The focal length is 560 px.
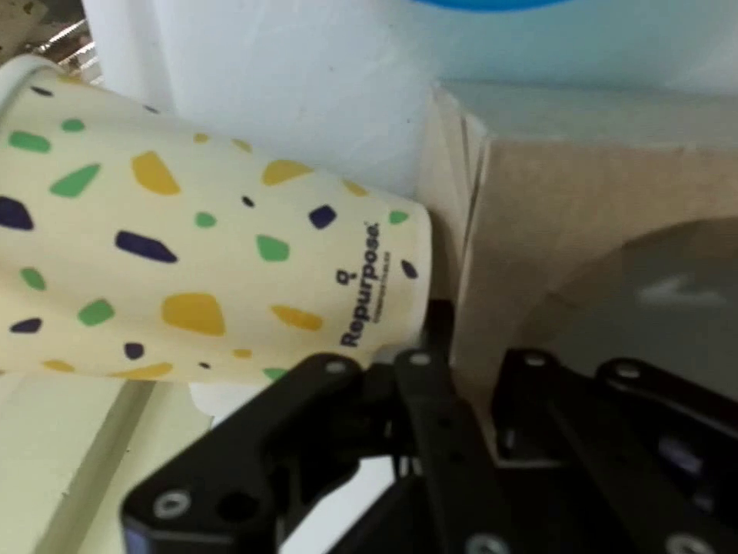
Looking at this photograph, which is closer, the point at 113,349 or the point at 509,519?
the point at 509,519

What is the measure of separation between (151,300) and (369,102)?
9.1 cm

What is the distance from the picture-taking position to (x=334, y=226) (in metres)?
0.142

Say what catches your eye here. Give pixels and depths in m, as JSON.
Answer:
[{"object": "box", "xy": [616, 185], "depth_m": 0.117}]

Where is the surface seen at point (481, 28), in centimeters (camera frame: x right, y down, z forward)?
(3.2, -7.2, 16.5)

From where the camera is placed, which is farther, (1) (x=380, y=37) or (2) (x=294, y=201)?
(1) (x=380, y=37)

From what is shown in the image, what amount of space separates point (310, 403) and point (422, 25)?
0.114 meters

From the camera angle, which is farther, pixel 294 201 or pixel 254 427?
pixel 294 201

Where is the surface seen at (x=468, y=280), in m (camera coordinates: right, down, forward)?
(0.022, 0.001, 0.127)

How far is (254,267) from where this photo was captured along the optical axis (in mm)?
131

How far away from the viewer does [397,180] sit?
188 millimetres

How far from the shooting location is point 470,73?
6.75 inches

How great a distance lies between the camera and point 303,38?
16.3cm

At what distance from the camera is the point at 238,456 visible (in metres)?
0.094

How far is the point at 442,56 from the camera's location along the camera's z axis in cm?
16.8

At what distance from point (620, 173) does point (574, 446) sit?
0.055 metres

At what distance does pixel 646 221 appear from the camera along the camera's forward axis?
12.2 cm

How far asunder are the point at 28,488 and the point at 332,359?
0.854 feet
